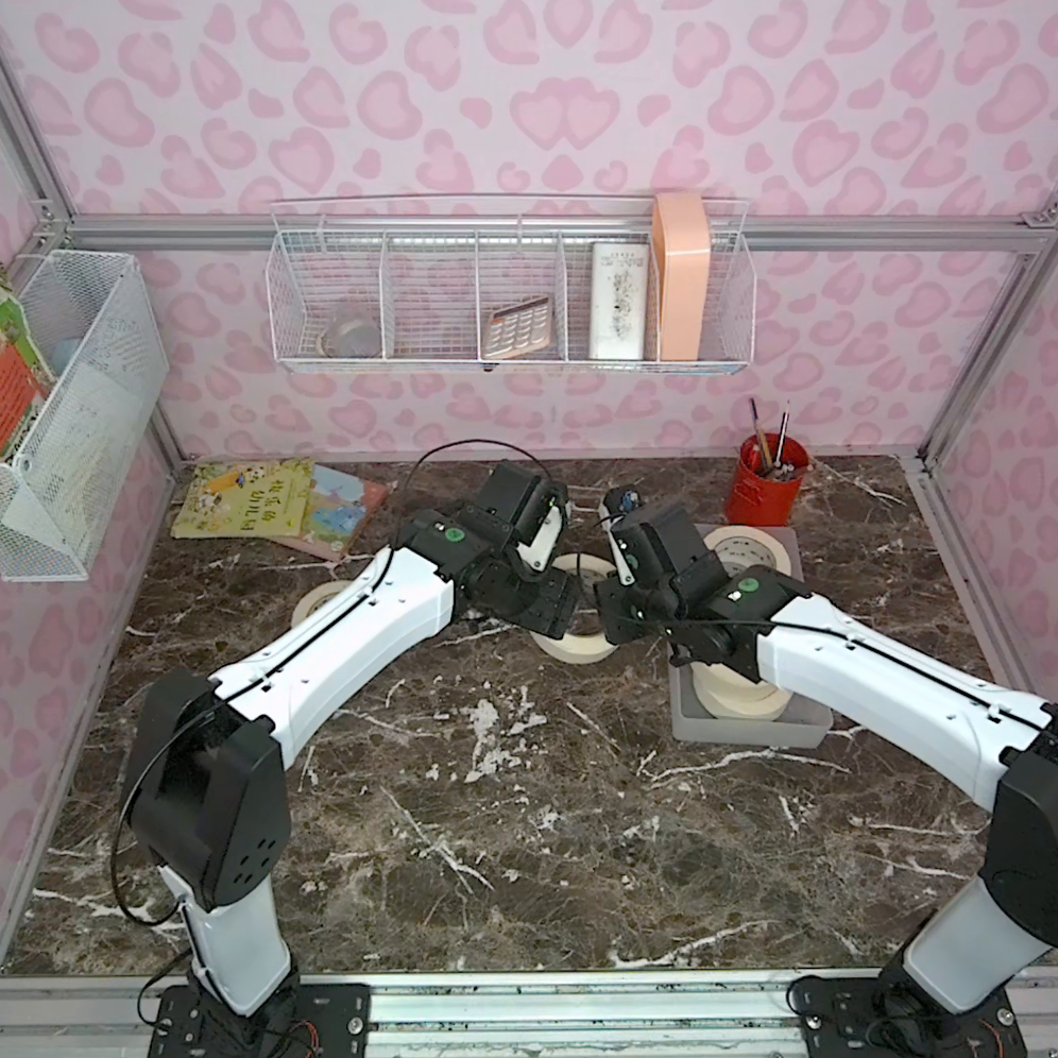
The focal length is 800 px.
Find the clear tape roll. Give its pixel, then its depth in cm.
(340, 339), 95.0 cm
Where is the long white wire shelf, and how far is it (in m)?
(351, 283), 1.008 m
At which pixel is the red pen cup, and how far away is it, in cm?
(766, 481), 105.9 cm
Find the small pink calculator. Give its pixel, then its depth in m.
(522, 328), 0.958 m
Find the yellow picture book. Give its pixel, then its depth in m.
(227, 498), 1.182 m
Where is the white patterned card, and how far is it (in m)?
(618, 329), 0.954 m
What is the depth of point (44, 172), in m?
0.90
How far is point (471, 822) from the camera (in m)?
0.88
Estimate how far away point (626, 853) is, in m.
0.86
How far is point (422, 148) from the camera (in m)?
0.92
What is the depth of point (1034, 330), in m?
1.05
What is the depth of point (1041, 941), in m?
0.48
